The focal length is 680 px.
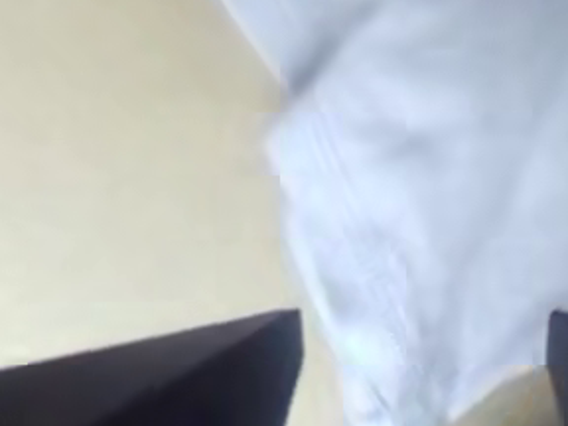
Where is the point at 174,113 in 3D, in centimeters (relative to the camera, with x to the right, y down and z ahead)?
(-3.2, -2.8, 19.1)

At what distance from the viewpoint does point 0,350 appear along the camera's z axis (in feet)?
0.660

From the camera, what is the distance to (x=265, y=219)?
0.647 ft

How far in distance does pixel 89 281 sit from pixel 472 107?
0.125 metres

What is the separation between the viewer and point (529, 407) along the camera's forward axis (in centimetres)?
21.4

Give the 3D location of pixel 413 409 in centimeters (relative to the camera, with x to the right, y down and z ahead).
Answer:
(4.0, 6.4, 21.2)

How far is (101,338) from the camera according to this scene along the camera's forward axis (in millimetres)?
202

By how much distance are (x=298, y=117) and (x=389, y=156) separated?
0.095 feet

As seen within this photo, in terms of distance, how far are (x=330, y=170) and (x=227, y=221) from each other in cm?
3.3

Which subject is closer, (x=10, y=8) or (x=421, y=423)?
(x=10, y=8)

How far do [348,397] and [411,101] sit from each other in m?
0.094

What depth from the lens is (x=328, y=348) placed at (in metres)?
0.206

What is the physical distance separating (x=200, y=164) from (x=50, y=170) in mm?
45

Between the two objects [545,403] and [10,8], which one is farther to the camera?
[545,403]

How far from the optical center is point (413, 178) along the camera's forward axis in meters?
0.197

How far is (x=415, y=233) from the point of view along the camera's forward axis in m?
0.200

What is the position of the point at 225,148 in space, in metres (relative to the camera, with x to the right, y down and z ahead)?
(-0.017, -0.018, 0.193)

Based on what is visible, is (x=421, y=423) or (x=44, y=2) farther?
(x=421, y=423)

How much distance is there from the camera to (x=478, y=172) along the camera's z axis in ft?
0.646

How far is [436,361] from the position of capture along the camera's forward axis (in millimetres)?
209

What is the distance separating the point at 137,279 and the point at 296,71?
0.250ft
